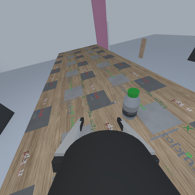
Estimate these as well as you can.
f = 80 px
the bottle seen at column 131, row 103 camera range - 22.1 cm.
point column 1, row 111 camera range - 119.4 cm.
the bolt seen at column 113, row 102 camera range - 33.2 cm.
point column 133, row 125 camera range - 25.7 cm.
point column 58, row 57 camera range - 111.1 cm.
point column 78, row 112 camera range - 33.5 cm.
